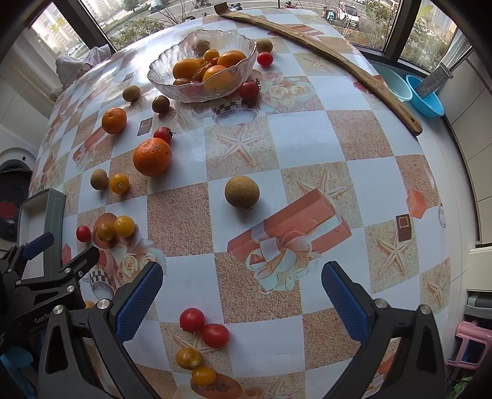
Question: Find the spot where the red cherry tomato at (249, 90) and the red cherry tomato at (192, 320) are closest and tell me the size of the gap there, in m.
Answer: 0.21

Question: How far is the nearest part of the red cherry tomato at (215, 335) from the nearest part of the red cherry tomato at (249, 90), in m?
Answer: 0.21

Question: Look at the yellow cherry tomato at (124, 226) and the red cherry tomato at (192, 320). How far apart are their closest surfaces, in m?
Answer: 0.09

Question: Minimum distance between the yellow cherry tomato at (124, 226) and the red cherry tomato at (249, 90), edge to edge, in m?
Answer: 0.17

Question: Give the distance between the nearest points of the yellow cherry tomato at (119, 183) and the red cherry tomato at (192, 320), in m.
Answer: 0.13

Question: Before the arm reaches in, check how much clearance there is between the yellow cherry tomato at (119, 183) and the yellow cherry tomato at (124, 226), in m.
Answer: 0.03

